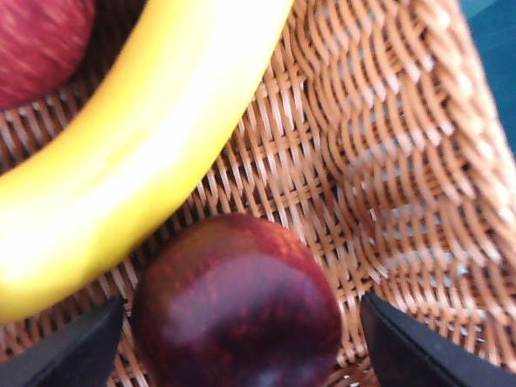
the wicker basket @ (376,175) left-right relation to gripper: Right
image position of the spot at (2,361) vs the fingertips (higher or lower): Lower
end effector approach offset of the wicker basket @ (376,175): 4cm
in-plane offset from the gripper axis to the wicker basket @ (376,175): Right 5cm; up 3cm
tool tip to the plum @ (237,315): 3cm
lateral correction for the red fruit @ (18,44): Left
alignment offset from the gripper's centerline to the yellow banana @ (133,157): Left 3cm; up 5cm
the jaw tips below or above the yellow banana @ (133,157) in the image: Below
